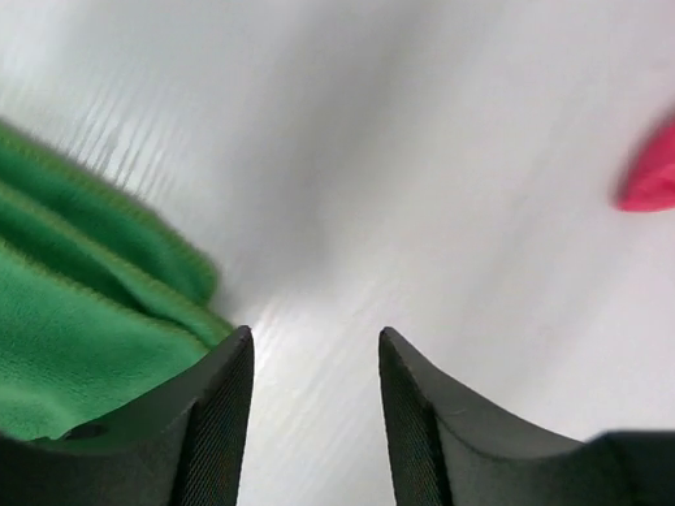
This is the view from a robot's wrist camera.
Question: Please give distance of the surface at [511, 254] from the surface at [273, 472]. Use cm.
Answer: ~14.4 centimetres.

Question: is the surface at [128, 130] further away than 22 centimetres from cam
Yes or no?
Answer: No.

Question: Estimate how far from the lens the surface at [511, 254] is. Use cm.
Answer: ~22.2 centimetres.

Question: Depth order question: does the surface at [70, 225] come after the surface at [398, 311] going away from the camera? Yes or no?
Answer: No.

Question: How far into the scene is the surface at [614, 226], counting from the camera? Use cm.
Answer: ~23.2 centimetres.

